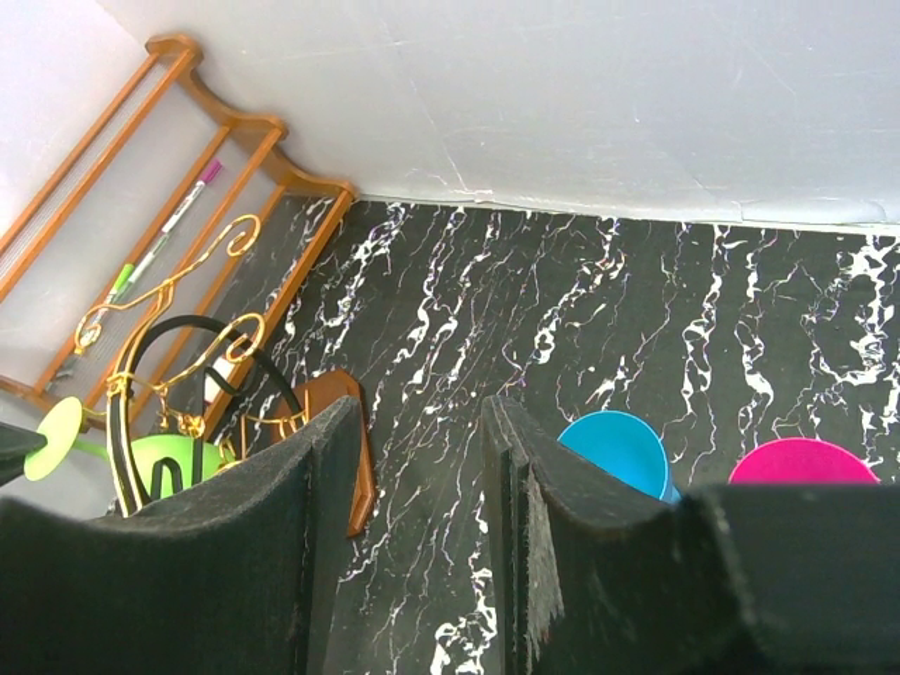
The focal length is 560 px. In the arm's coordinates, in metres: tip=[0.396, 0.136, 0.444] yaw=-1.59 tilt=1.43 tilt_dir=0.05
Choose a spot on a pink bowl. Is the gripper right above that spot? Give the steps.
Pink bowl: pixel (785, 460)
Where the gripper would land: (642, 583)
Error right in the picture ≈ 0.118 m
Error up in the picture ≈ 0.046 m
Picture right, in the arm's axes = (cos(yaw), sin(yaw)) = (cos(-1.59), sin(-1.59)) = (-0.019, -1.000)
Picture up, in the arm's axes = (-sin(yaw), cos(yaw)) = (1.000, -0.019)
Move = error right * picture right + error up * picture up = 0.118 * (-0.019, -1.000) + 0.046 * (1.000, -0.019) = (0.044, -0.119) m
Target = tip + move = (0.396, 0.136) + (0.044, -0.119) = (0.440, 0.017) m
Length of the move = sqrt(0.044^2 + (-0.119)^2) = 0.127 m
Lined up (within 0.02 m)? 0.127 >= 0.02, so no
